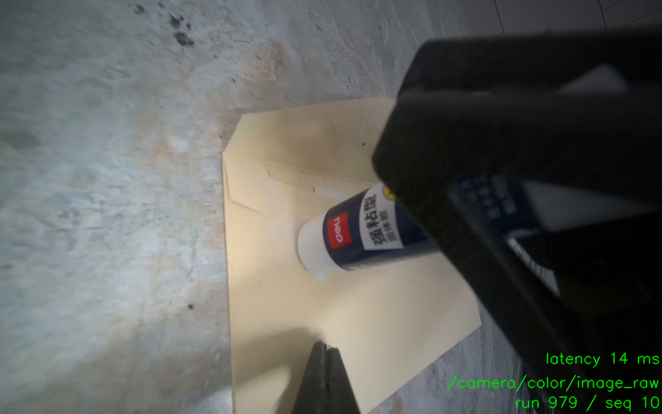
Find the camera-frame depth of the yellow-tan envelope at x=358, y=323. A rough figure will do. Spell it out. one hundred fifteen millimetres
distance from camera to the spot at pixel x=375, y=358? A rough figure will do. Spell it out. one hundred nineteen millimetres
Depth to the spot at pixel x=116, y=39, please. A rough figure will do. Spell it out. seventy-four millimetres
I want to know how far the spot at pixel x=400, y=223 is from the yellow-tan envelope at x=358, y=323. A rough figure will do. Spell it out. seventy-one millimetres
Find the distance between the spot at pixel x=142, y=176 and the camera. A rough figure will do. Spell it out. seventy-one millimetres
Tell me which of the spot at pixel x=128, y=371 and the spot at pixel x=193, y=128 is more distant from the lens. the spot at pixel x=193, y=128
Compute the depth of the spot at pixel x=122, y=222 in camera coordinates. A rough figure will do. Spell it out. sixty-six millimetres
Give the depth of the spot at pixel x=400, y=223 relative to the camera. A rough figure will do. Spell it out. sixty-two millimetres
